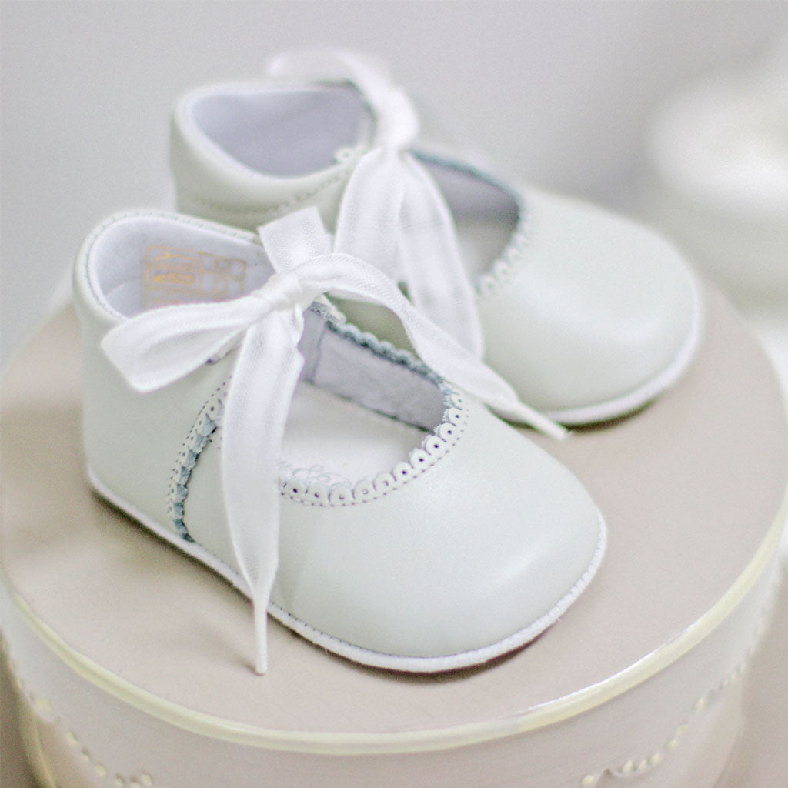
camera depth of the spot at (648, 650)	21 cm
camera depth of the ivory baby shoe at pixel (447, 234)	25 cm
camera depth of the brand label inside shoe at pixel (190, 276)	24 cm
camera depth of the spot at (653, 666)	21 cm
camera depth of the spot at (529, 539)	21 cm
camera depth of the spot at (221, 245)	24 cm
